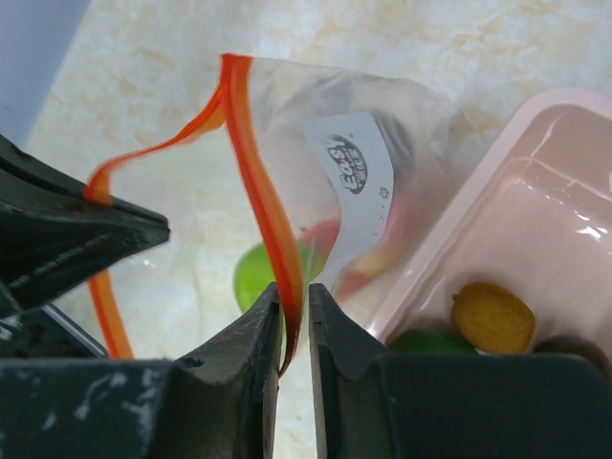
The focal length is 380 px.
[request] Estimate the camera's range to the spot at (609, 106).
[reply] 22.2 cm
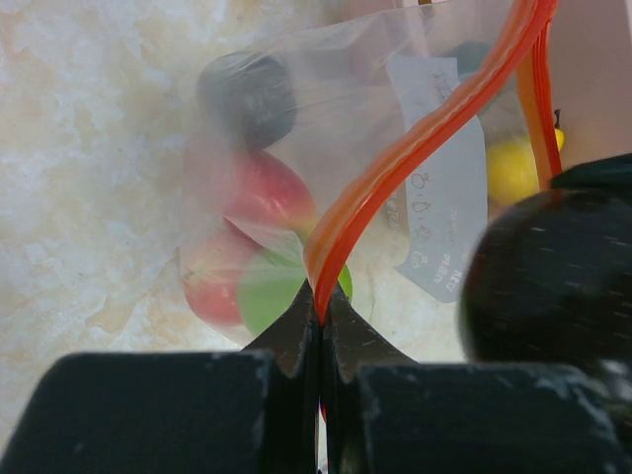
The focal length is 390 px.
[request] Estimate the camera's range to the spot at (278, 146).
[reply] 37.0 cm
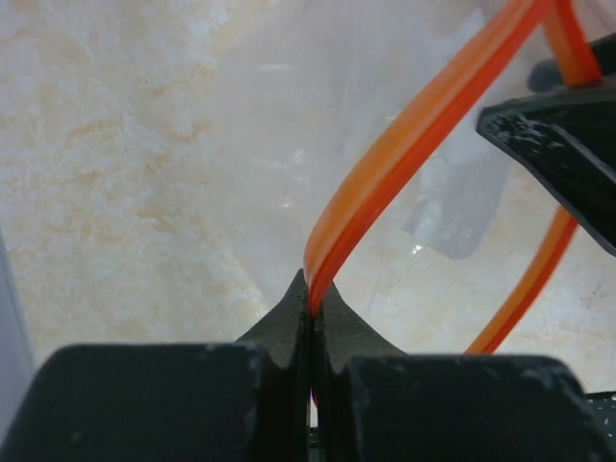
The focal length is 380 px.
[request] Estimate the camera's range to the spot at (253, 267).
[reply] 40.2 cm
